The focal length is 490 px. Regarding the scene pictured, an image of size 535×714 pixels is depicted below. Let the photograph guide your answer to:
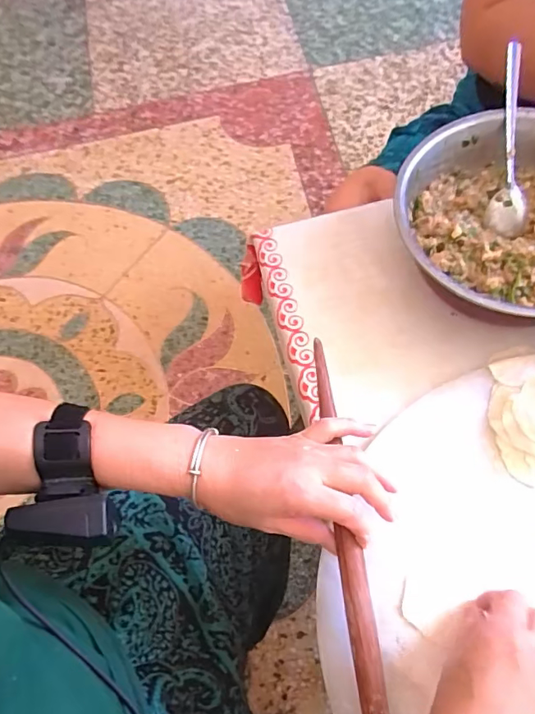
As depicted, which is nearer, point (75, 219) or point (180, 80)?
point (75, 219)

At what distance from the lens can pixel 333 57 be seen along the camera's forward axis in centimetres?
183.9

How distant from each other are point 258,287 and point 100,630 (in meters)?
0.446

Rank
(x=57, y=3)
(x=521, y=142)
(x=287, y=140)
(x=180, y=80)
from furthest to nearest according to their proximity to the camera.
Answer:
1. (x=57, y=3)
2. (x=180, y=80)
3. (x=287, y=140)
4. (x=521, y=142)

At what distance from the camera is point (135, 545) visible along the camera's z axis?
1.450 ft

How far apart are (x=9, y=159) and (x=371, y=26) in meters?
1.235

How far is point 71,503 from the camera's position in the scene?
32.6 centimetres

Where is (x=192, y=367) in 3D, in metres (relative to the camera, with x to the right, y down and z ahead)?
(-0.179, 0.044, 1.223)

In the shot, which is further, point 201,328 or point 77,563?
point 201,328

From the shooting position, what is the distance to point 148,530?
45.7cm

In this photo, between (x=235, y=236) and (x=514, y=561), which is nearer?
(x=514, y=561)

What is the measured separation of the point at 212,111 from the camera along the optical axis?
5.564ft

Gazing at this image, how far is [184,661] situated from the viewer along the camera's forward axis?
423 mm

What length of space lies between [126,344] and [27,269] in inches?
15.41

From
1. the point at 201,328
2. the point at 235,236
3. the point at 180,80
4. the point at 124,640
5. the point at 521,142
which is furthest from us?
the point at 180,80

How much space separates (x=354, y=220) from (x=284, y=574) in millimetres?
461

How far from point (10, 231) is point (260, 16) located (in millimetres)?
1137

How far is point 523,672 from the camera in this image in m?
0.245

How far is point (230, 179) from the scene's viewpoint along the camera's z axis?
5.092ft

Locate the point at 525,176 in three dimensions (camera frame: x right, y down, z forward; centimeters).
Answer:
(28.2, -18.5, 56.6)

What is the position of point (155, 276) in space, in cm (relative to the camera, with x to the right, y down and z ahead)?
(-29.0, -18.8, 138.2)

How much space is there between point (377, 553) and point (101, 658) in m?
0.236

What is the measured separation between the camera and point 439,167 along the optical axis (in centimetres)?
54.9
